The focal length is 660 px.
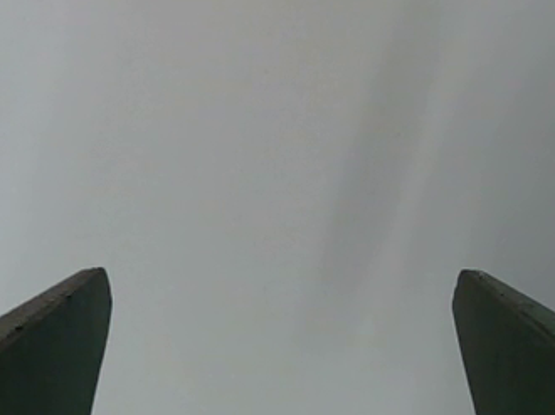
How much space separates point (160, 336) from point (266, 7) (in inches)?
7.97

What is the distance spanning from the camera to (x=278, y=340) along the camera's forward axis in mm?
349

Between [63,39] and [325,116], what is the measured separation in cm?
23.0

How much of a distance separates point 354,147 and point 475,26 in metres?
0.08

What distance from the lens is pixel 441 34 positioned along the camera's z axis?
1.041 ft

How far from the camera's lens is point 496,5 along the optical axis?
30.4cm

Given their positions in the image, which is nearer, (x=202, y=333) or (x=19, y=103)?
(x=202, y=333)

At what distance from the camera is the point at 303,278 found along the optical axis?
13.55 inches

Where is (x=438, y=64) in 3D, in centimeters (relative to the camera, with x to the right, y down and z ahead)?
(7.8, -6.9, 31.7)

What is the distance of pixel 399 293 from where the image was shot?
12.39 inches

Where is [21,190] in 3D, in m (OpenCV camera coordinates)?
(-0.186, -0.012, 0.480)

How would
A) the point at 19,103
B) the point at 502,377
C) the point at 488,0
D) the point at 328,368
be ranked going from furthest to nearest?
1. the point at 19,103
2. the point at 328,368
3. the point at 488,0
4. the point at 502,377

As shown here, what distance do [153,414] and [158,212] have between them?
0.12m

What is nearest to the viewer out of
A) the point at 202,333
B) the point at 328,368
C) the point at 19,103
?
the point at 328,368

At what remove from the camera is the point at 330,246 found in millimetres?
337

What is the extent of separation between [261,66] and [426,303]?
0.530 feet

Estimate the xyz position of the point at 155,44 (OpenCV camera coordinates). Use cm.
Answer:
(-7.8, -10.4, 42.1)

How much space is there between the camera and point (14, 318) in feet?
0.36

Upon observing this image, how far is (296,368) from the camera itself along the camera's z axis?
34.1 centimetres

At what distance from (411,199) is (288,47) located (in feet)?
0.37

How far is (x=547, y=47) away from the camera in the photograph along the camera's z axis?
289 mm

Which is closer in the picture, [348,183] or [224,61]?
[348,183]

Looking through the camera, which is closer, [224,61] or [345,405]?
[345,405]
